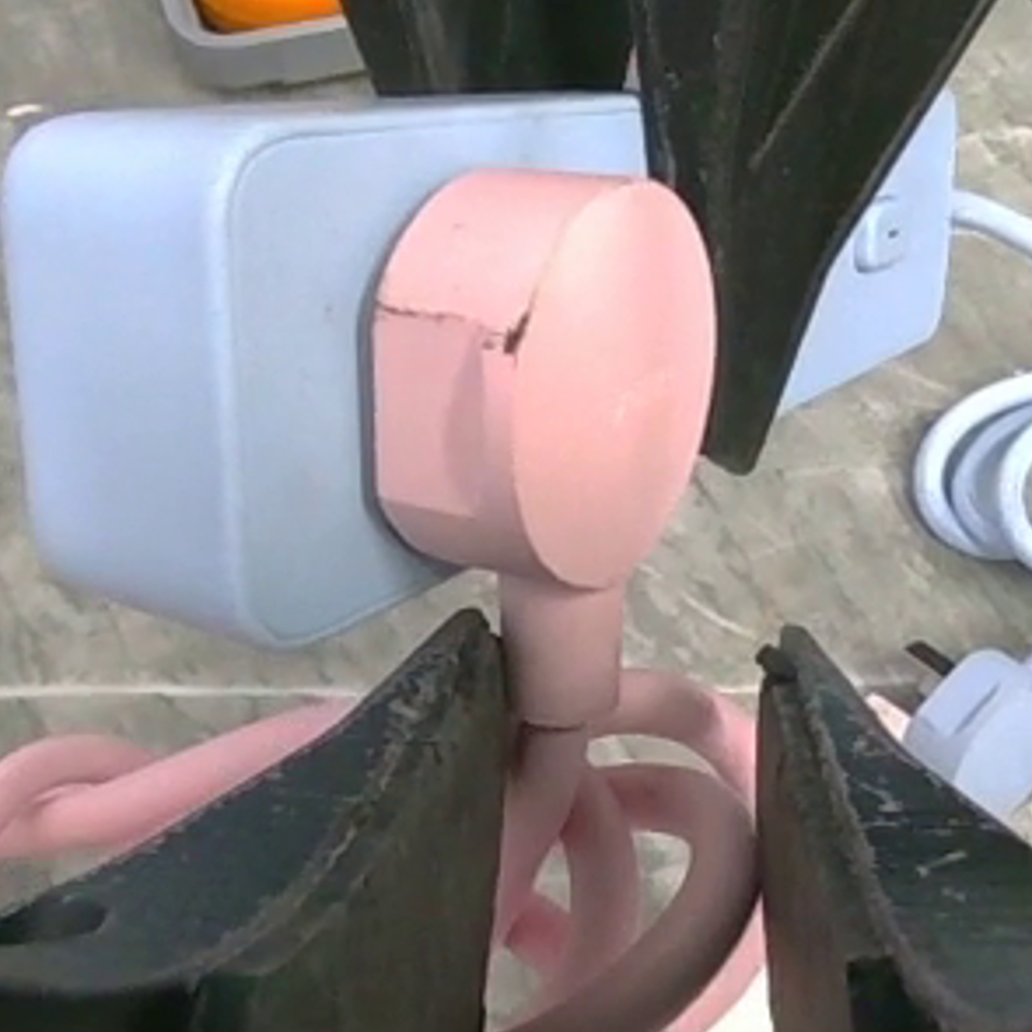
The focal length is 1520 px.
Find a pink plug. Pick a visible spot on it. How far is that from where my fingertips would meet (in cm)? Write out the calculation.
Where the fingertips would meet: at (640, 656), depth: about 14.9 cm
Pink plug: at (547, 292), depth: about 12.0 cm
Forward = object depth - fingertip depth = 12.0 - 14.9 = -2.9 cm
Right of the fingertips: about -0.6 cm
Down from the fingertips: about -3.2 cm
Straight-line distance = sqrt(forward^2 + right^2 + down^2) = sqrt((-2.9)^2 + (-0.6)^2 + (-3.2)^2) = 4.4 cm
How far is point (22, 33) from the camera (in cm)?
39.3
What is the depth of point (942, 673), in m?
0.346
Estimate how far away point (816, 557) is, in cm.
35.6
